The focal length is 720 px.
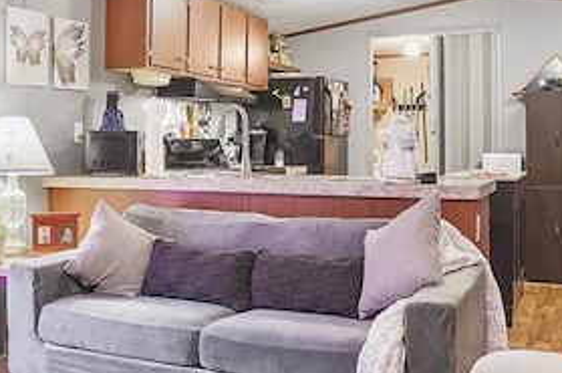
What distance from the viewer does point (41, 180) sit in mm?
4367

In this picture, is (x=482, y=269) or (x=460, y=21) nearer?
(x=482, y=269)

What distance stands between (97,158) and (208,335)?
2050 millimetres

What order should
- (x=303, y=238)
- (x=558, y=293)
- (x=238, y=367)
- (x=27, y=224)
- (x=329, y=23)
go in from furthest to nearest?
(x=329, y=23) → (x=558, y=293) → (x=27, y=224) → (x=303, y=238) → (x=238, y=367)

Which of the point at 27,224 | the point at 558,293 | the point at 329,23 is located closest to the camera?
the point at 27,224

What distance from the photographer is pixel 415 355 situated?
2.47 meters

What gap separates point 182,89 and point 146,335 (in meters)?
2.67

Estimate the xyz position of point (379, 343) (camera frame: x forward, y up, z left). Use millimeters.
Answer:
(2494, -533, -335)

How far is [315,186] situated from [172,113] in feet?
7.46

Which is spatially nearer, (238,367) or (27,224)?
(238,367)

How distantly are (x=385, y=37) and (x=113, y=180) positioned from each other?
12.9 ft

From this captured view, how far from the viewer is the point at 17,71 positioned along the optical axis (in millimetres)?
4039

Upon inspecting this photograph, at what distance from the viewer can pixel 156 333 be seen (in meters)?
2.85

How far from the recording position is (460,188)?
3373 mm

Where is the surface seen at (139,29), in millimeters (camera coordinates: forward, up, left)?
(4563, 1005, 903)

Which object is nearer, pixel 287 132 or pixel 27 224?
pixel 27 224

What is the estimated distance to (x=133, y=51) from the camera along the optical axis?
4.58 metres

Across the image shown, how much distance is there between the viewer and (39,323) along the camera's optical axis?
124 inches

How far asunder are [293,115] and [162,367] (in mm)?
3892

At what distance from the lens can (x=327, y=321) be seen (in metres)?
2.80

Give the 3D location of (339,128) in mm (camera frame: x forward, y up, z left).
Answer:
(6904, 562, -555)

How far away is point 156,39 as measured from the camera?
183 inches

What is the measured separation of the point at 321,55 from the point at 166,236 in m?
4.28
